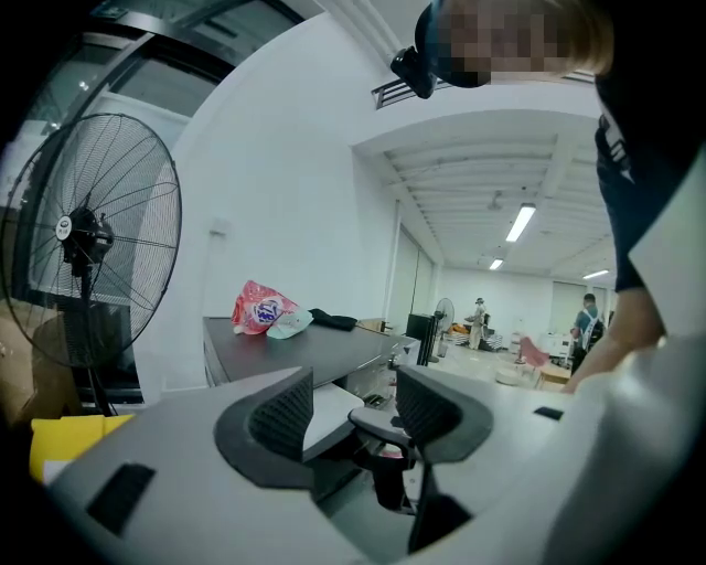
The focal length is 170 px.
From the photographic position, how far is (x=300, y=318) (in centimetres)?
51.6

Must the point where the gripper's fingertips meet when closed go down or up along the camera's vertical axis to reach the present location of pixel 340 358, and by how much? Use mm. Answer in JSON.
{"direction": "down", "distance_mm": 144}

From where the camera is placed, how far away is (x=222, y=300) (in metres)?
0.75

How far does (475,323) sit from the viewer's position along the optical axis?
3.90 m

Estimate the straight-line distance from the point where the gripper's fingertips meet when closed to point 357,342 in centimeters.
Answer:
48.0

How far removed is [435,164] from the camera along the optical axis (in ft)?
5.71

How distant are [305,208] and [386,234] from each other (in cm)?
134.0

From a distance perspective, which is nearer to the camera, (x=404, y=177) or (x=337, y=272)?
(x=337, y=272)

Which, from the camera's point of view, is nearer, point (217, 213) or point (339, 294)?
point (217, 213)

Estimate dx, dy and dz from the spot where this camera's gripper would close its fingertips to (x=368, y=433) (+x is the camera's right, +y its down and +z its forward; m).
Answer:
(0.010, 0.131, 0.053)

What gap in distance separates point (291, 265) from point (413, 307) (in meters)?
3.34

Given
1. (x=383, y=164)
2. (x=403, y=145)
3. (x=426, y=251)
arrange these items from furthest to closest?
1. (x=426, y=251)
2. (x=383, y=164)
3. (x=403, y=145)

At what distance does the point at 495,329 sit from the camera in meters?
3.88

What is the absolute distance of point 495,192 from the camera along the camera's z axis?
1.77 metres

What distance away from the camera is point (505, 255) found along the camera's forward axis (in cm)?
352.4

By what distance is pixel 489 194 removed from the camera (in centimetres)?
187.4

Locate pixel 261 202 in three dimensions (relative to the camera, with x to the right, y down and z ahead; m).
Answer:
(-0.556, -0.488, 0.867)

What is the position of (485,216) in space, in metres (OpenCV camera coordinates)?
(2.359, -1.198, 2.410)

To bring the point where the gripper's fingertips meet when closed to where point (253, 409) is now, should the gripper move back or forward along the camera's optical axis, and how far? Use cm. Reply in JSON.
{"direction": "back", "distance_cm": 5.6}

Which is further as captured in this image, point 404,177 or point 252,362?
point 404,177

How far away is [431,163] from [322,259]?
6.172ft

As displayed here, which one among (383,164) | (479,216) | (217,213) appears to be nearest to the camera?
(217,213)

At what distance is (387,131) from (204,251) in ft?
5.59

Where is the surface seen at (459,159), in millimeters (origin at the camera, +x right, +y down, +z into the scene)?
(1252, -1483, 1514)

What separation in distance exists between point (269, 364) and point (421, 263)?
4255 mm

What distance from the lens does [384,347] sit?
1.799 ft

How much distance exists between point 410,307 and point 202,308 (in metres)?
3.64
